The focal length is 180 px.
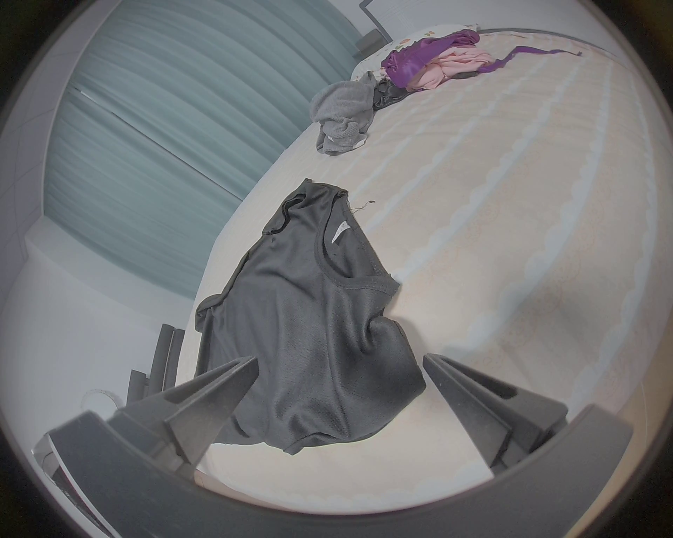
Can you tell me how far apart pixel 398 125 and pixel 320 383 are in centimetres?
40.7

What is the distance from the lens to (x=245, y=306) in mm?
326

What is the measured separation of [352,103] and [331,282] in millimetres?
418

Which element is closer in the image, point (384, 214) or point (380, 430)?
point (380, 430)

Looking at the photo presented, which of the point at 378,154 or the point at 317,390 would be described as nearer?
the point at 317,390

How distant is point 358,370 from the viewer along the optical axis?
0.134 metres

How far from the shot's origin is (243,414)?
0.201 m

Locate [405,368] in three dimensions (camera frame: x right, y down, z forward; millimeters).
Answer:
(48, 69, 112)

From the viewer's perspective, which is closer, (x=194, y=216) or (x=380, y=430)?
(x=380, y=430)

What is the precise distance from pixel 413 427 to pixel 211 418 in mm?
121

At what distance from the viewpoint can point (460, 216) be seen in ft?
0.447

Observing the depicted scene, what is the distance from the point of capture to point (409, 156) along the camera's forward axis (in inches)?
8.34

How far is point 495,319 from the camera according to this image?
9.2 centimetres

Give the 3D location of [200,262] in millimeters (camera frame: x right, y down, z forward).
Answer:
(-1533, -81, 1754)

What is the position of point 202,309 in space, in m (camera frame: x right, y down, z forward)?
(-0.396, 0.120, 0.456)

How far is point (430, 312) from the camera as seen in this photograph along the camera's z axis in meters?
0.124

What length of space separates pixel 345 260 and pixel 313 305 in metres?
0.063

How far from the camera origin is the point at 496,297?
0.317 ft

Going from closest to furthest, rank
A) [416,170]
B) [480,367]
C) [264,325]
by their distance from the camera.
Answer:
[480,367] → [416,170] → [264,325]

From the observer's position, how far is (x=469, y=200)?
135 millimetres

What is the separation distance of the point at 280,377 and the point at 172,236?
2.084 meters

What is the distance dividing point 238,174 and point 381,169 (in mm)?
1537

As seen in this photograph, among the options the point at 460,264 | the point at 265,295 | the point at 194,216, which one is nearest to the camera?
the point at 460,264
